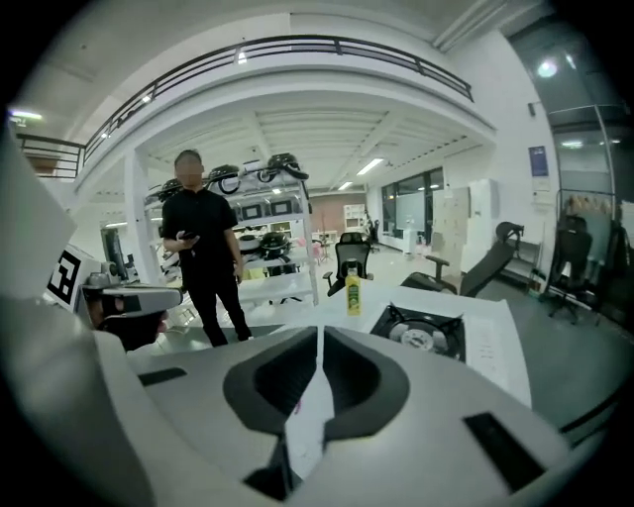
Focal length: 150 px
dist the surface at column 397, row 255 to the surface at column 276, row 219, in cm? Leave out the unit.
414.7

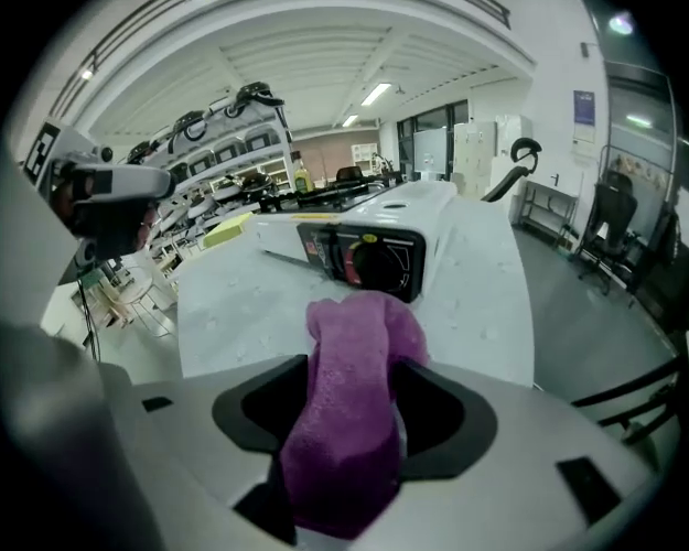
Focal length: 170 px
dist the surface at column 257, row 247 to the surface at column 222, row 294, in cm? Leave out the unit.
17.5

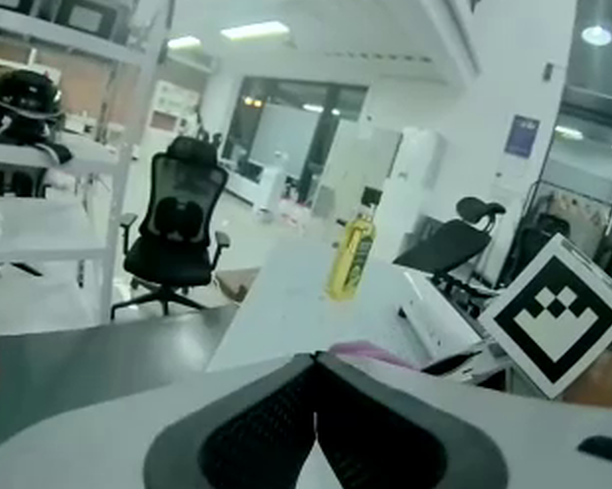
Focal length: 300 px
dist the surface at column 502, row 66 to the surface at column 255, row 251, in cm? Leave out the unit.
360.0

